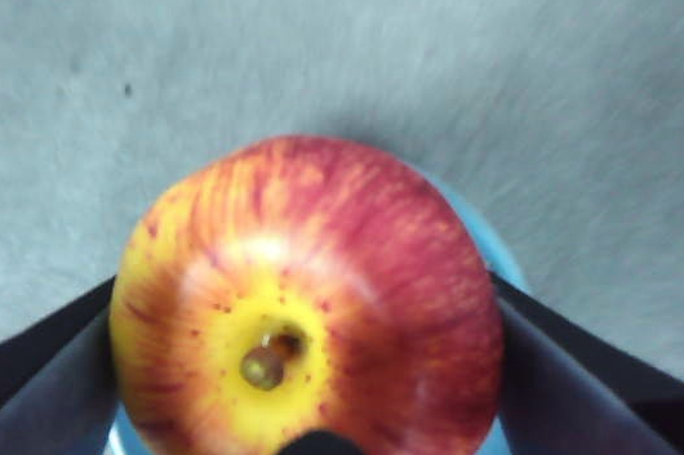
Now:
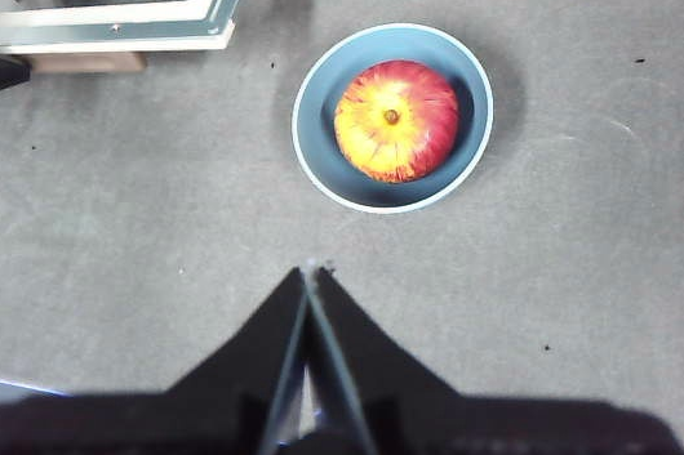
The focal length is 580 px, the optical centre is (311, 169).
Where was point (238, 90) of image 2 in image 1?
[49, 117]
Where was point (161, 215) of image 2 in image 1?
out of view
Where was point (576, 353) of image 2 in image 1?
out of view
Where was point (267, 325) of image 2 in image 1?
on the gripper
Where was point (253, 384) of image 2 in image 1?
on the gripper
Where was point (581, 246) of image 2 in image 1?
out of view
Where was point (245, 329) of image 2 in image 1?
on the gripper
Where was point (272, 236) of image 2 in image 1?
hidden
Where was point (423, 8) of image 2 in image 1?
[422, 85]
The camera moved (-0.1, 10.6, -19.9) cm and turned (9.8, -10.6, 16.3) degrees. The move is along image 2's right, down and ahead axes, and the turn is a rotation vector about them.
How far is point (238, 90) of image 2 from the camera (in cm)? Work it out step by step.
In image 1: (49, 117)
Lens distortion: small
With the camera's turn undone = (49, 117) rotated by (-9.8, 10.6, -16.3) degrees = (177, 273)
Shift in y = 273 - 90 = 183 px
Pixels from centre = 273 - 169 = 104 px
Depth = (focal length · move down - pixels from centre · move ahead) / shift = (580 · 10.6 - 104 · (-19.9)) / 183 = (6148 - (-2069.6)) / 183 = 8217.6 / 183 = 44.9 cm
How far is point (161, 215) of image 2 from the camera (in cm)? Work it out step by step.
In image 1: out of view, so can't triangulate
Estimated depth ≈ 44.0 cm
